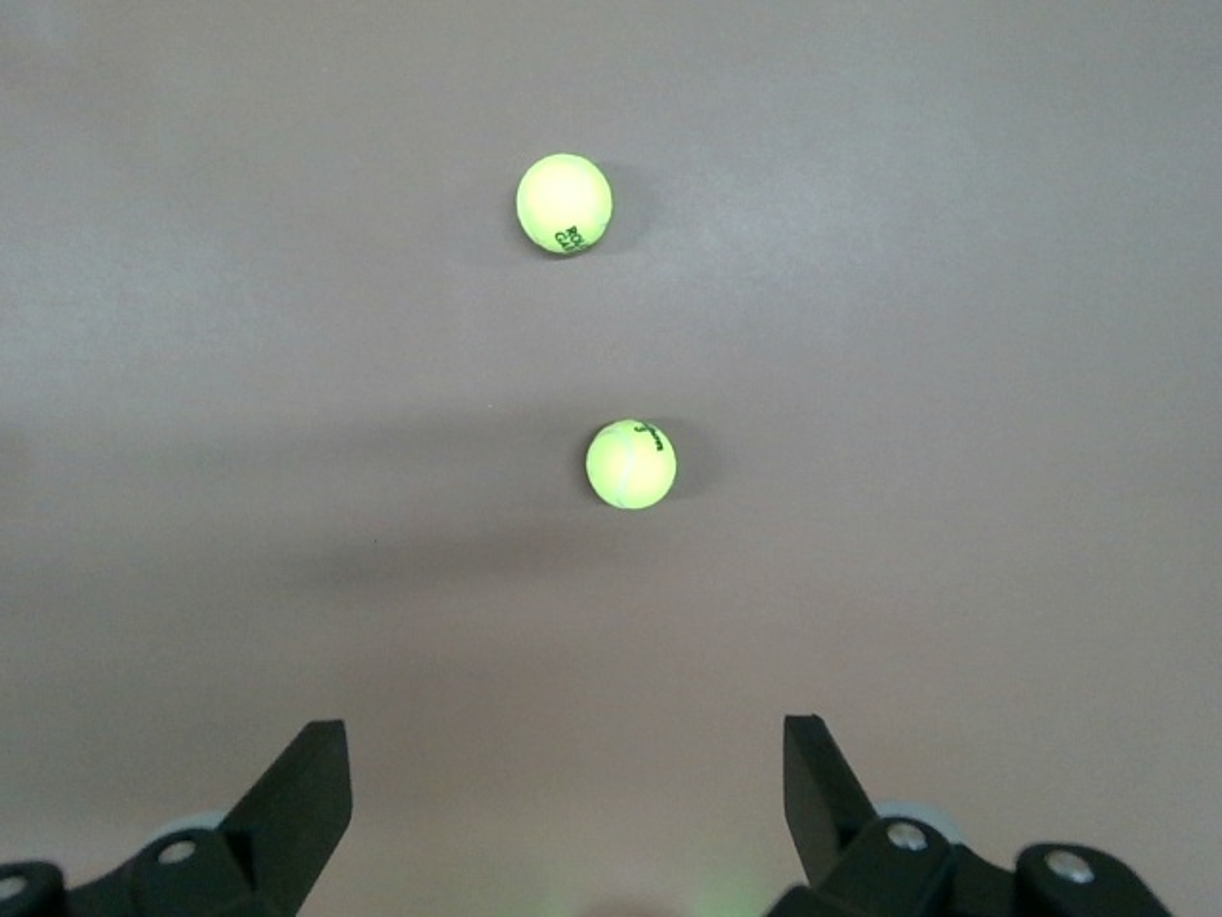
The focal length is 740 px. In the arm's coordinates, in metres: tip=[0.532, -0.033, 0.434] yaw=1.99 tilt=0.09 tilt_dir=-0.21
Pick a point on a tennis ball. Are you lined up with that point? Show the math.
Tennis ball: at (562, 190)
Going straight down, the gripper lands at: (624, 443)
Offset right in the image ≈ -0.039 m
Offset up in the image ≈ 0.174 m
Image right, in the arm's axes = (cos(yaw), sin(yaw)) = (cos(1.99), sin(1.99)) = (-0.407, 0.913)
Image up, in the arm's axes = (-sin(yaw), cos(yaw)) = (-0.913, -0.407)
Move = offset right × image right + offset up × image up = -0.039 × (-0.407, 0.913) + 0.174 × (-0.913, -0.407) = (-0.143, -0.106) m
Goal = tip + move = (0.532, -0.033) + (-0.143, -0.106) = (0.389, -0.139) m
Distance to move = √((-0.143)² + (-0.106)²) = 0.178 m
Lined up (within 0.02 m)? 0.178 ≥ 0.02, so no
